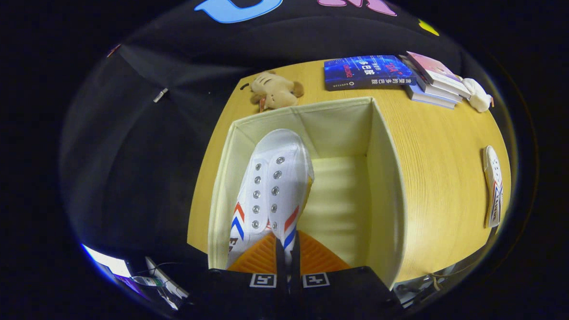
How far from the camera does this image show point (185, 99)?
742 millimetres

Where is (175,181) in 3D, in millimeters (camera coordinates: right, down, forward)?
(-588, 119, 700)

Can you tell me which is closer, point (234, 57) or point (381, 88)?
point (381, 88)

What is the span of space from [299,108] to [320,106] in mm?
26

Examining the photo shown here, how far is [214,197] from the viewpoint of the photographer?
17.0 centimetres

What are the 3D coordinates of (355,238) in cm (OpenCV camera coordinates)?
(12.4, 15.7, 22.4)

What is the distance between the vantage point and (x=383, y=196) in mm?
163

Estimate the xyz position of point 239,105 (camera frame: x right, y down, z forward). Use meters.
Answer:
(-0.178, -0.252, 0.578)

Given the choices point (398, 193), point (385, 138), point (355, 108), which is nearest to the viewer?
point (398, 193)

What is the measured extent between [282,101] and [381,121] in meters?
0.316

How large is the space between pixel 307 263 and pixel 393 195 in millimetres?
106

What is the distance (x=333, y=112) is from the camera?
18.3cm

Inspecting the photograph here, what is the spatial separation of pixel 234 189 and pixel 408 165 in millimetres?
326

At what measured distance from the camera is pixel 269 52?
22.40 inches

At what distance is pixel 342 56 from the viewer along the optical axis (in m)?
0.528

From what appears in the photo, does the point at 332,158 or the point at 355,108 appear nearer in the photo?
the point at 355,108

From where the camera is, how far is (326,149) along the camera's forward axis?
0.912ft

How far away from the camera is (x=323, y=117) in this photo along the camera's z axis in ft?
0.637

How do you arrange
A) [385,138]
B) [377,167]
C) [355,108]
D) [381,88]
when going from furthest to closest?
[381,88]
[377,167]
[355,108]
[385,138]

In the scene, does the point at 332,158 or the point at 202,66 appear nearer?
the point at 332,158

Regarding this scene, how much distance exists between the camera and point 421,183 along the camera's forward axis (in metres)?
0.220

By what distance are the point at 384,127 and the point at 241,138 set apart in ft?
0.624

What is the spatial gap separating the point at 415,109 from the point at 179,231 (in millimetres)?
1146
